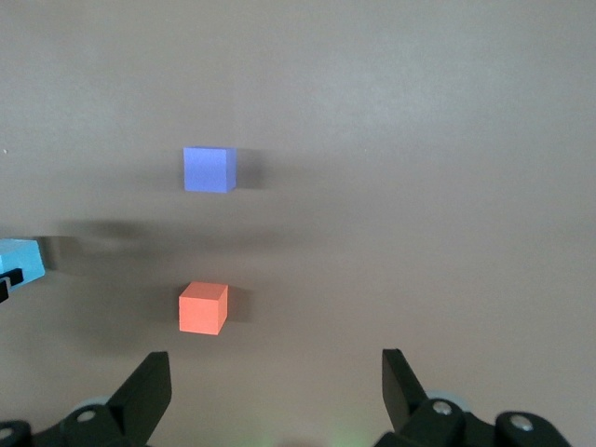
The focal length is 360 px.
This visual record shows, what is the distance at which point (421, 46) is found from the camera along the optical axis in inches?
19.34

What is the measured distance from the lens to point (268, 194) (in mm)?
560

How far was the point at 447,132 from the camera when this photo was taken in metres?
0.520

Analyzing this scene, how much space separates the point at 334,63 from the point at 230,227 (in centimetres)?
29.1

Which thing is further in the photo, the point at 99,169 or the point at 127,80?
the point at 99,169

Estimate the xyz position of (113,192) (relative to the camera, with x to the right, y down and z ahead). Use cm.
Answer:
(-30.0, -5.2, 57.5)

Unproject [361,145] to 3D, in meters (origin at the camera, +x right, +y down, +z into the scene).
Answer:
(0.091, -0.117, 0.532)

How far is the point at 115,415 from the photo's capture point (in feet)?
0.367

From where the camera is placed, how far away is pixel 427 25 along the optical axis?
1.587ft

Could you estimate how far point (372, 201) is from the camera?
0.553 m

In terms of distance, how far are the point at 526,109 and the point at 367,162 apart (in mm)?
233

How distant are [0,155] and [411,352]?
748mm

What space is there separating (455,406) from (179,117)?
53.3 centimetres

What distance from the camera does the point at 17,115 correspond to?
0.551m

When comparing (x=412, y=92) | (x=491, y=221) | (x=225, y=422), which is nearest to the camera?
(x=412, y=92)

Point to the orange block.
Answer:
(204,309)

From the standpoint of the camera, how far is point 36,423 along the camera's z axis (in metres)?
0.711
